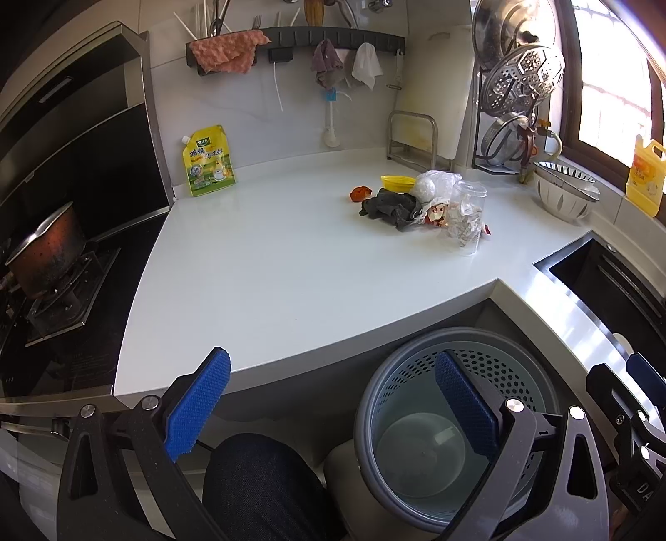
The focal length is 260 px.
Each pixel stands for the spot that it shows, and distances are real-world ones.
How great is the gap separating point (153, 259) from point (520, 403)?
48.6cm

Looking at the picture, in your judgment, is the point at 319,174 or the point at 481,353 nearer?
the point at 481,353

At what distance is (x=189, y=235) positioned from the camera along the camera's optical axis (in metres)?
0.414

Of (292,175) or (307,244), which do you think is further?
(292,175)

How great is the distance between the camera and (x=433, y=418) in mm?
395

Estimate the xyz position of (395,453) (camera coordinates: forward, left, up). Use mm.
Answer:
(381, -116, -323)

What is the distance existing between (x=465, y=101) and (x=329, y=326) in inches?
23.13

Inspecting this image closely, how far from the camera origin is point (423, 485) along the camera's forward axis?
1.068 feet

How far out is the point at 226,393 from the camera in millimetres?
229

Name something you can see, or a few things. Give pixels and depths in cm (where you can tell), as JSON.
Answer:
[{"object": "counter", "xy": [271, 271], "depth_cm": 32.2}, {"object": "dark rag", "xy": [389, 208], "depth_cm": 37.6}, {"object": "yellow lid", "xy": [398, 182]}]

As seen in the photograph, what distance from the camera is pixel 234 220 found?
1.465ft

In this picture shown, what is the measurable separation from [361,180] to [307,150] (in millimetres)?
213

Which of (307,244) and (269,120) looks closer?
(307,244)

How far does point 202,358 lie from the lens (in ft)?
0.721

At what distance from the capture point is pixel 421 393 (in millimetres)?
389

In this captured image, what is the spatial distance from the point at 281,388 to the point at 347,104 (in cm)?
72.0

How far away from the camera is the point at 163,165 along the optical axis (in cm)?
50.4

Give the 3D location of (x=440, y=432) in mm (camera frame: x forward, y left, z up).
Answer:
(380, -198, -285)
